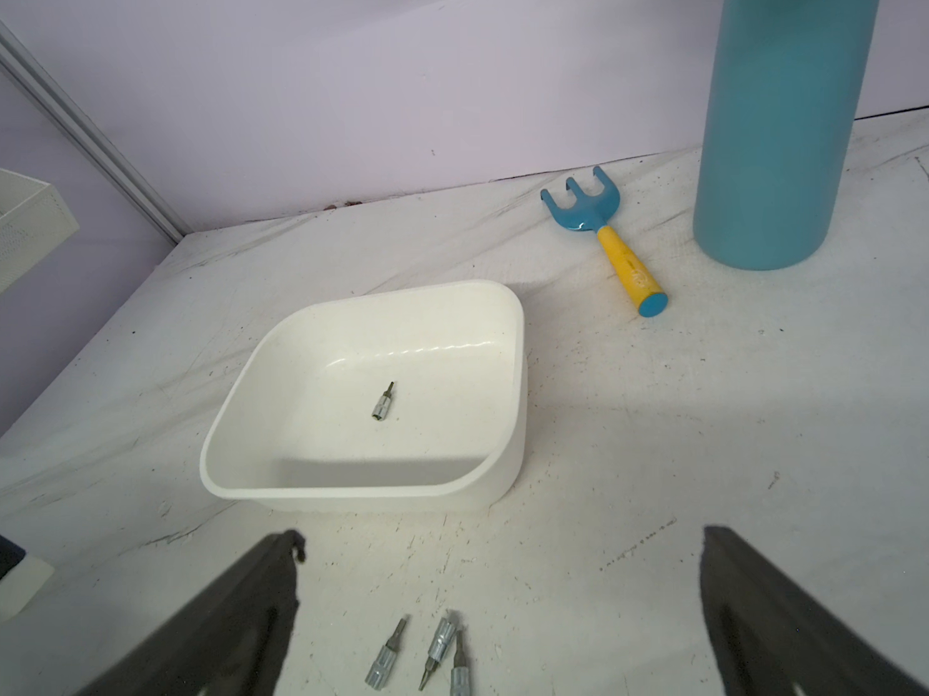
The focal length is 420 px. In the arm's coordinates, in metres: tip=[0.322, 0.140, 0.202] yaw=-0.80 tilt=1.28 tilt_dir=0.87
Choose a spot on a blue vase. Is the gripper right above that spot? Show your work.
Blue vase: at (777, 110)
Spot straight below the gripper: (598, 681)
Gap right in the image ~ 0.168 m
Gap up in the image ~ 0.239 m
Image right, in the arm's axes = (cos(yaw), sin(yaw)) = (cos(-0.80), sin(-0.80)) = (0.697, -0.717)
Image up, in the arm's axes = (-sin(yaw), cos(yaw)) = (0.717, 0.697)
Move = gap right * image right + gap up * image up = 0.168 * (0.697, -0.717) + 0.239 * (0.717, 0.697) = (0.288, 0.046) m
New position = tip + move = (0.322, 0.140) + (0.288, 0.046) = (0.610, 0.186) m
Distance to move = sqrt(0.288**2 + 0.046**2) = 0.292 m
Lined up (within 0.02 m)? 0.292 >= 0.02, so no
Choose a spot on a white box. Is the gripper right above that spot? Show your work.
White box: at (368, 497)
Spot straight below the gripper: (598, 681)
Gap right in the image ~ -0.114 m
Gap up in the image ~ 0.074 m
Image right, in the arm's axes = (cos(yaw), sin(yaw)) = (cos(-0.80), sin(-0.80)) = (0.697, -0.717)
Image up, in the arm's axes = (-sin(yaw), cos(yaw)) = (0.717, 0.697)
Move = gap right * image right + gap up * image up = -0.114 * (0.697, -0.717) + 0.074 * (0.717, 0.697) = (-0.026, 0.133) m
New position = tip + move = (0.322, 0.140) + (-0.026, 0.133) = (0.296, 0.273) m
Distance to move = sqrt((-0.026)**2 + 0.133**2) = 0.136 m
Lined up (within 0.02 m)? 0.136 >= 0.02, so no
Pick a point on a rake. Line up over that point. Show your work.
Rake: at (615, 254)
Spot straight below the gripper: (598, 681)
Gap right in the image ~ 0.065 m
Gap up in the image ~ 0.273 m
Image right, in the arm's axes = (cos(yaw), sin(yaw)) = (cos(-0.80), sin(-0.80)) = (0.697, -0.717)
Image up, in the arm's axes = (-sin(yaw), cos(yaw)) = (0.717, 0.697)
Move = gap right * image right + gap up * image up = 0.065 * (0.697, -0.717) + 0.273 * (0.717, 0.697) = (0.241, 0.144) m
New position = tip + move = (0.322, 0.140) + (0.241, 0.144) = (0.563, 0.284) m
Distance to move = sqrt(0.241**2 + 0.144**2) = 0.281 m
Already lined up (within 0.02 m)? 0.281 >= 0.02, so no
